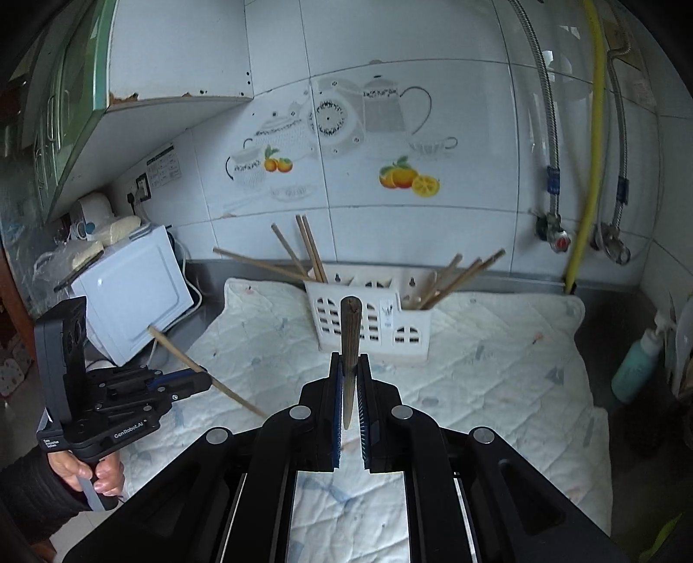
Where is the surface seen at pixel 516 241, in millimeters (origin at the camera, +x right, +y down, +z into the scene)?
(287, -90, 377)

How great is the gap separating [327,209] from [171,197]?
48.7 centimetres

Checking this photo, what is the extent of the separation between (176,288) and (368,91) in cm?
63.8

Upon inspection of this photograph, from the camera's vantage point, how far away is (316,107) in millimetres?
374

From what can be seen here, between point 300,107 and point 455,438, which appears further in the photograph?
point 300,107

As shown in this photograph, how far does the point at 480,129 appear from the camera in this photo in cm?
30.9

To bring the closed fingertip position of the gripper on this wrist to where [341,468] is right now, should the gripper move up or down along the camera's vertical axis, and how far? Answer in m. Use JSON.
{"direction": "down", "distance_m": 0.176}

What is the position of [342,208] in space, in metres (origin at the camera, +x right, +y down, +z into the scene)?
(-0.006, -0.157, 0.464)

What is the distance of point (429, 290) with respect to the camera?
1.276ft

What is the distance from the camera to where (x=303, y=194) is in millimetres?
475

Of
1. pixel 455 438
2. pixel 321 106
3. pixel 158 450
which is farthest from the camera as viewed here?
pixel 321 106

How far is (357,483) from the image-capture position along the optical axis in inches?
10.13

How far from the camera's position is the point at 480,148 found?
32.6cm

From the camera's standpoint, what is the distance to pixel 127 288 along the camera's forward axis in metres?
0.472

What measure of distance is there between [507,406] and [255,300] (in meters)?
0.554

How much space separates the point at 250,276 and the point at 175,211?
1.058 feet

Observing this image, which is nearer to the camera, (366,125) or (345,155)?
(366,125)

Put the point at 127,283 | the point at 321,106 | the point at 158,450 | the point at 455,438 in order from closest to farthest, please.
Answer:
the point at 455,438, the point at 158,450, the point at 321,106, the point at 127,283

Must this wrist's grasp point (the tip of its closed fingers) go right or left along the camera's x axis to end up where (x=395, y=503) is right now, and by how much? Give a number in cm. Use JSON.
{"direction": "right", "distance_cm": 5.4}

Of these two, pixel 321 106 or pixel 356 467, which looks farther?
pixel 321 106

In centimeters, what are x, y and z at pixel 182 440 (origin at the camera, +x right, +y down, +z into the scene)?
(-25.5, 22.7, 31.3)

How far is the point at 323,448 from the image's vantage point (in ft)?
0.225

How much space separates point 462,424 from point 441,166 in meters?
0.379

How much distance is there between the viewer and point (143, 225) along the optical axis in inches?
19.77

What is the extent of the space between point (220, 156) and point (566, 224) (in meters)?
0.690

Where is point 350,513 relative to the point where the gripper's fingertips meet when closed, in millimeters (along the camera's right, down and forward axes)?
(4, 207, 95)

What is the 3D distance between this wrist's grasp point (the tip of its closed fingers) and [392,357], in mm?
304
